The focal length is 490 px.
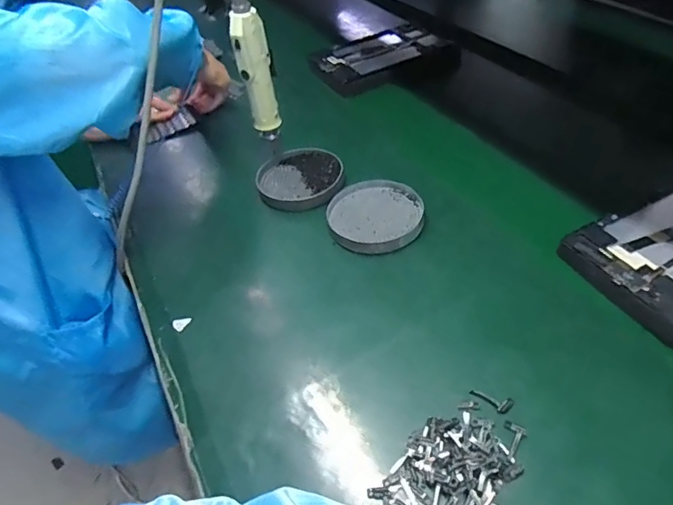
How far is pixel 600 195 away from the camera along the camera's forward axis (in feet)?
3.28

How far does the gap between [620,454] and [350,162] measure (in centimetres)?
45.8

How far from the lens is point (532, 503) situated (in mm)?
344

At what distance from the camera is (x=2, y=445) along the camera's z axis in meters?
1.36

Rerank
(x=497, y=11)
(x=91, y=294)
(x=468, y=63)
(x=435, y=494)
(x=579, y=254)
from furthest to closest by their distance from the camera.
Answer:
(x=497, y=11)
(x=468, y=63)
(x=91, y=294)
(x=579, y=254)
(x=435, y=494)

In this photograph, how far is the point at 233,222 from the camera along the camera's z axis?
0.69 meters

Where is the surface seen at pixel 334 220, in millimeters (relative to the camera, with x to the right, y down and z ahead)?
(-1, -39, 589)

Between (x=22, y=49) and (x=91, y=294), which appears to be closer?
(x=22, y=49)

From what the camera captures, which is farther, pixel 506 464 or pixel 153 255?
pixel 153 255

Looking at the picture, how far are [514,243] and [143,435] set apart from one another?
0.68 metres

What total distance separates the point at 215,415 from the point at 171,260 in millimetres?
236

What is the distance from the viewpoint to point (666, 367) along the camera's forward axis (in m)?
0.41

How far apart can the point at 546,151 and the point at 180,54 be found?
73.2 cm

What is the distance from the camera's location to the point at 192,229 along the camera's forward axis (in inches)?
27.27

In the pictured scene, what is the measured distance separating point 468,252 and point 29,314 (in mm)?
553

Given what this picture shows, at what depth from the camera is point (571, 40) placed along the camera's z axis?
3.624 feet

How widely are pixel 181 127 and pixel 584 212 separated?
63.3 cm

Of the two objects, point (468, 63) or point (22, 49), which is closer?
point (22, 49)

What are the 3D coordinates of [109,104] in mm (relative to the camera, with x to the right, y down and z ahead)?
(-231, -151, 520)

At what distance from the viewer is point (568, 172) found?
3.293 feet

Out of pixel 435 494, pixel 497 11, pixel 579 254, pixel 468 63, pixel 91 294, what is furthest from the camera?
pixel 497 11

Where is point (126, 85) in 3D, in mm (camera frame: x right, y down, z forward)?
(-213, -171, 517)

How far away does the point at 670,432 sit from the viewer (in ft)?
1.20
